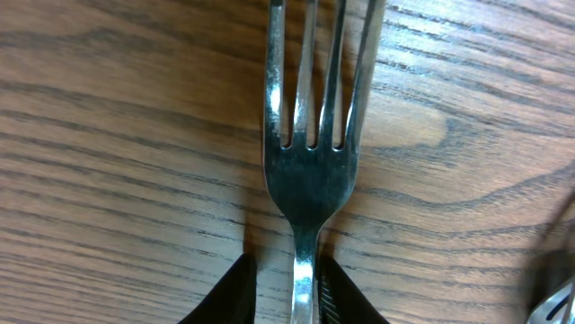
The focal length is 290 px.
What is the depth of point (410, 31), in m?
0.063
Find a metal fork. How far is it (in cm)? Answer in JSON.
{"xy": [310, 172], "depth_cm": 7.6}
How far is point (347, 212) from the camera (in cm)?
8.5
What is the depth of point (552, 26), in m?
0.061
